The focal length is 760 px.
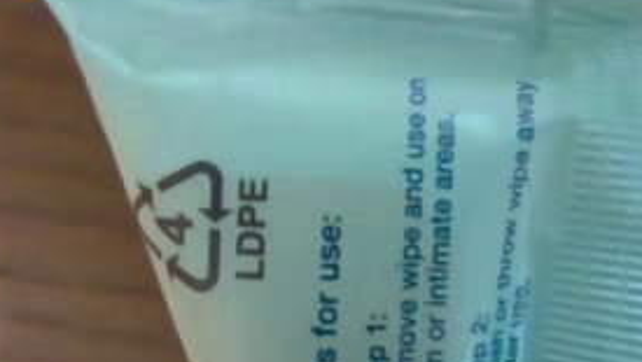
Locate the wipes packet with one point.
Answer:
[470, 246]

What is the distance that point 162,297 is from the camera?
99 millimetres

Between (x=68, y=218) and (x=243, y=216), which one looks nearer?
(x=243, y=216)

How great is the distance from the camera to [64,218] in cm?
9.8

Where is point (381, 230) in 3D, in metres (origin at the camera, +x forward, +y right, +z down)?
(0.065, 0.005, 0.004)

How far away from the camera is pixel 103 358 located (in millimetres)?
101

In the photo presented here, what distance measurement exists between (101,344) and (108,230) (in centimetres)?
1.5

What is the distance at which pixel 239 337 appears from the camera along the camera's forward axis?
67 millimetres

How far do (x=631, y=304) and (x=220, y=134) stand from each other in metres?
0.04

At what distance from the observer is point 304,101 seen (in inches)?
2.57

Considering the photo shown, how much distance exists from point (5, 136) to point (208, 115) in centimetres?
4.1

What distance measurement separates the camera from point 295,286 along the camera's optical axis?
66 millimetres

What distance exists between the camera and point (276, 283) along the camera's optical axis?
2.60 inches

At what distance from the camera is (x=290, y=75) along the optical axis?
66 millimetres

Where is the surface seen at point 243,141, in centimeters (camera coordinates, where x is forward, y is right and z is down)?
(6.5, -0.6, -0.3)

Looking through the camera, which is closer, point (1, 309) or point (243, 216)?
point (243, 216)

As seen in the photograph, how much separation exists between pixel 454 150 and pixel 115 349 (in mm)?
57
